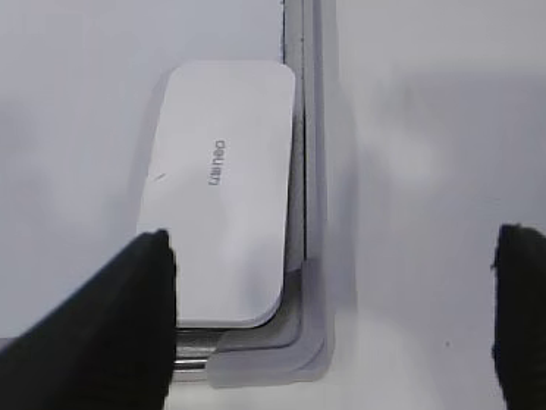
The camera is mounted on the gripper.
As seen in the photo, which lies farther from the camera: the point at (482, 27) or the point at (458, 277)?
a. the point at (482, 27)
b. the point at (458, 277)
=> a
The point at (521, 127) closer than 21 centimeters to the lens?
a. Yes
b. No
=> b
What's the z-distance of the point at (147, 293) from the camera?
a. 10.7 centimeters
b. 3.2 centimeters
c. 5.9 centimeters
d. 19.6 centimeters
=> a
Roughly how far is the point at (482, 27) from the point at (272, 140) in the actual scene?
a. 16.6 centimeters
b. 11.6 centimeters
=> a
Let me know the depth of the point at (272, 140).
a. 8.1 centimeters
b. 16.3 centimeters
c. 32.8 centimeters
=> c
